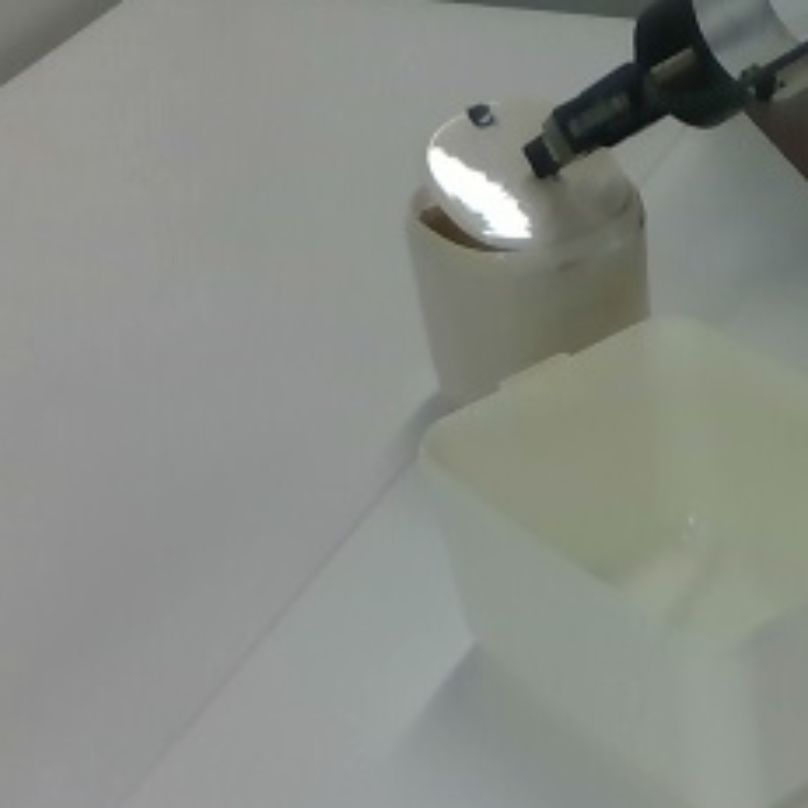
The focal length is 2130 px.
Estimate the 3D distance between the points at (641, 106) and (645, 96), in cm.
0.8
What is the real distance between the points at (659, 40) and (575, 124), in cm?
6.5
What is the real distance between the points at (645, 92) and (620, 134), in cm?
5.2
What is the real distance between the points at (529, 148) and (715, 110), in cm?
14.4
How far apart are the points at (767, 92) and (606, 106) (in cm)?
10.3
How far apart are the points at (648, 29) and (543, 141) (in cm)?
12.0
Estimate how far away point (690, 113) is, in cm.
114.1
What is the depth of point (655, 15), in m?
1.131
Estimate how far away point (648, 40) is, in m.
1.130
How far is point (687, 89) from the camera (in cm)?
112.6
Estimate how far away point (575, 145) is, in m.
1.151
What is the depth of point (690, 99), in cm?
113.0
